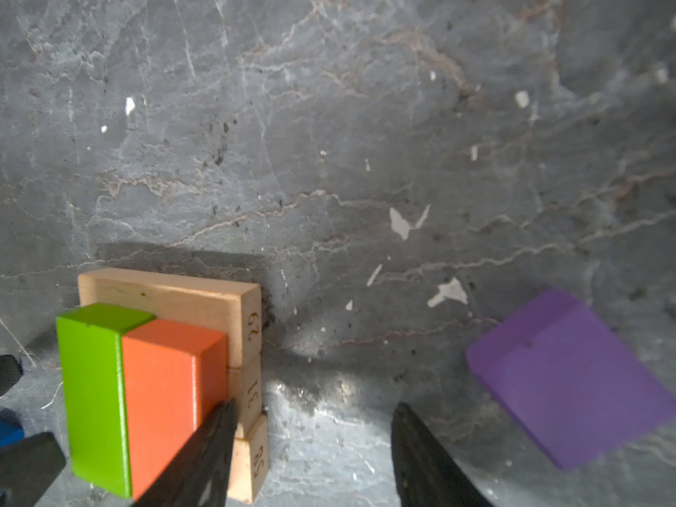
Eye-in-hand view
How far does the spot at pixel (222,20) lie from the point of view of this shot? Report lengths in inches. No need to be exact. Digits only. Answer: 4
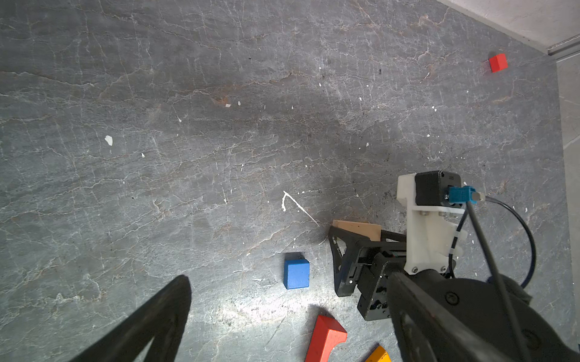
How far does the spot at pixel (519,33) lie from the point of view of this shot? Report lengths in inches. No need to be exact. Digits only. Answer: 20
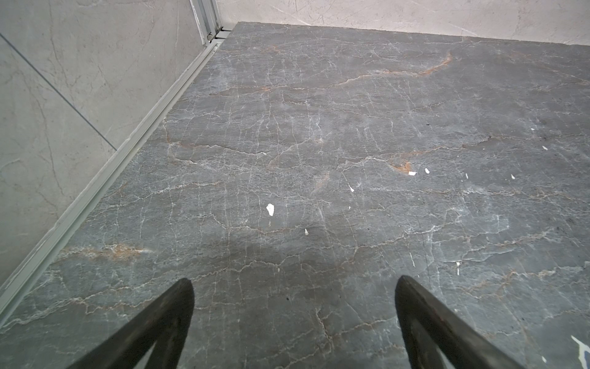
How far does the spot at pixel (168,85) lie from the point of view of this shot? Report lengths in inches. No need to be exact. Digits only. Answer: 13
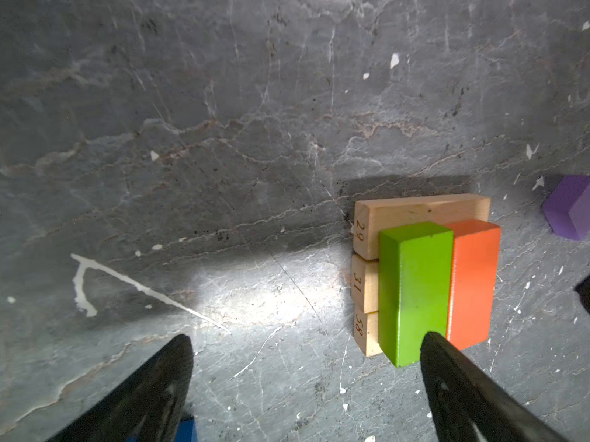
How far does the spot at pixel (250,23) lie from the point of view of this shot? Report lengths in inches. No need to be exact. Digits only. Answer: 4
